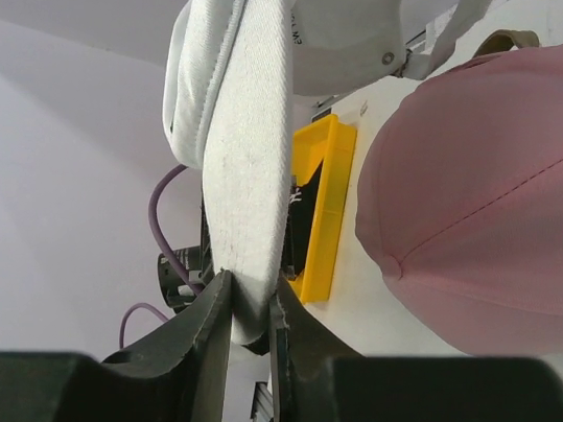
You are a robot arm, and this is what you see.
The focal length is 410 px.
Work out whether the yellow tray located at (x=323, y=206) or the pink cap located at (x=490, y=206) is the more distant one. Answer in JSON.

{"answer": "yellow tray"}

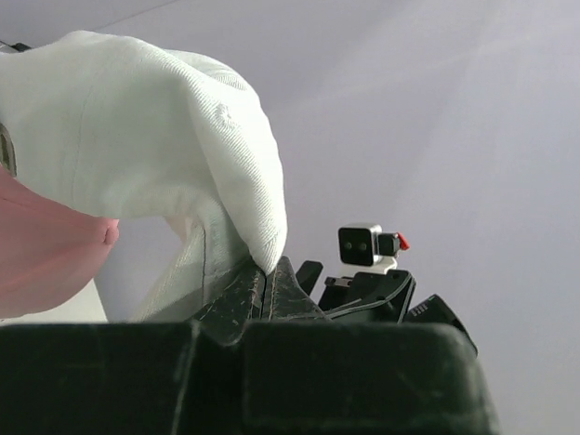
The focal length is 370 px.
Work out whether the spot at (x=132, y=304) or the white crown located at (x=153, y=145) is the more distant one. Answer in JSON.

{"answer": "spot at (x=132, y=304)"}

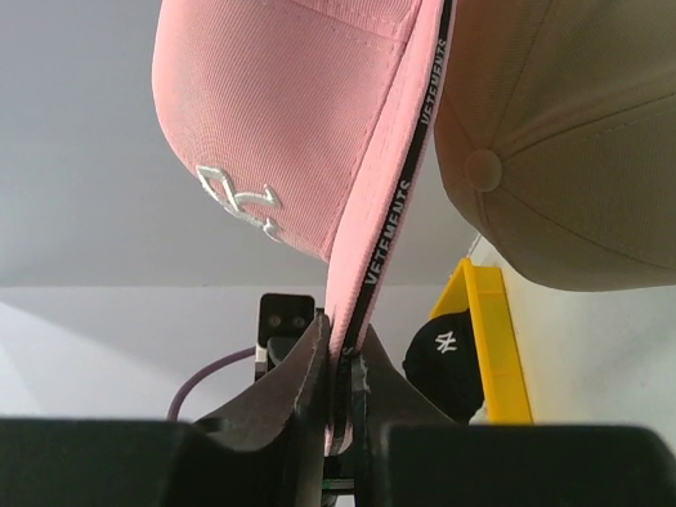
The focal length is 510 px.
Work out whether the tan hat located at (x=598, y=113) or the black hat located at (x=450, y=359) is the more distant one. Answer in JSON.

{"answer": "black hat"}

